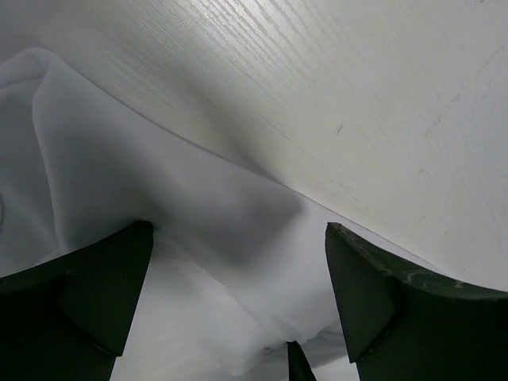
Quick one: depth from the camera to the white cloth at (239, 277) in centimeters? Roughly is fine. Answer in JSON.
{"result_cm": 19}
